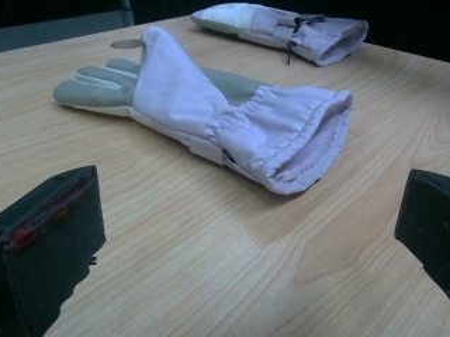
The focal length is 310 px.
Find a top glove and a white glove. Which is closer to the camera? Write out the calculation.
Top glove: at (322, 38), depth ≈ 34.6 cm
White glove: at (269, 129), depth ≈ 18.1 cm
Depths: 18.1 < 34.6
Closer to the camera: white glove
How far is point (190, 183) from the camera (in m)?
0.19
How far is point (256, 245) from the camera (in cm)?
15.6
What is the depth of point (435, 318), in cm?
12.5
